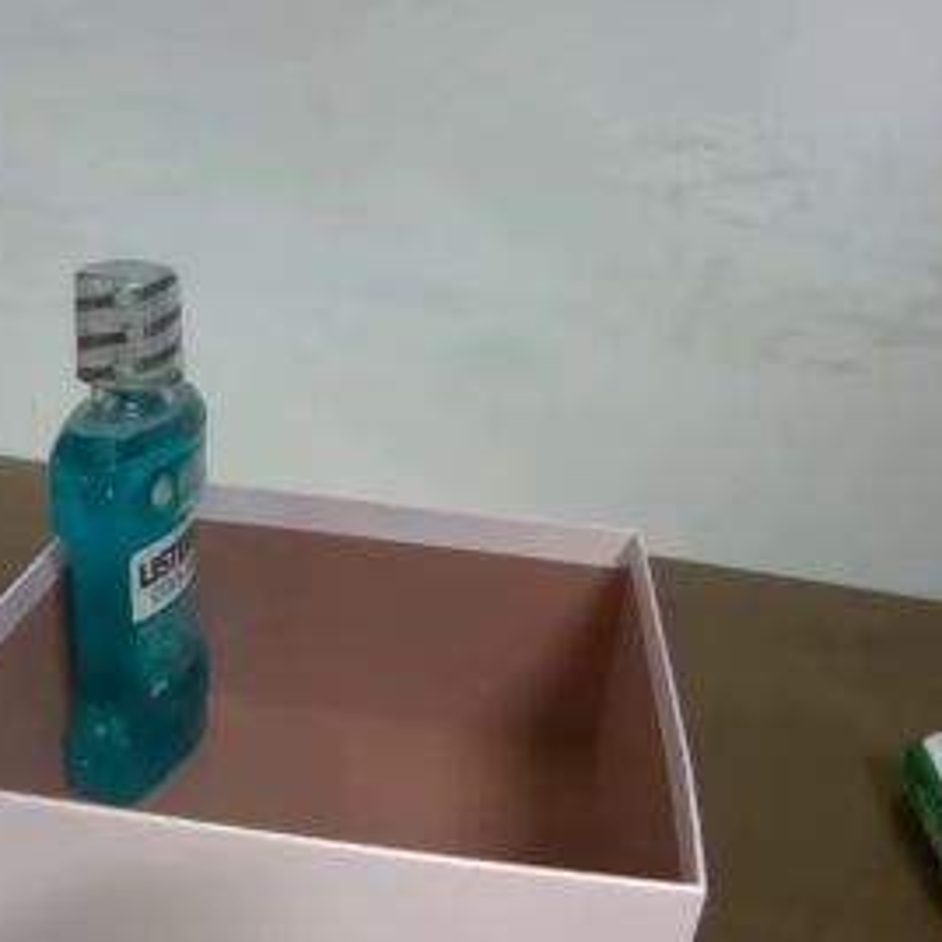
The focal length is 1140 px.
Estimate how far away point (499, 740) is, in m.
0.442
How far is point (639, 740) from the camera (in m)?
0.332
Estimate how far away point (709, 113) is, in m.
0.516
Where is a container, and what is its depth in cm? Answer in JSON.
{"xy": [372, 929], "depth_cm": 25.2}
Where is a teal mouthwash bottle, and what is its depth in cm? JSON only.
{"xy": [131, 442], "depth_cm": 33.4}
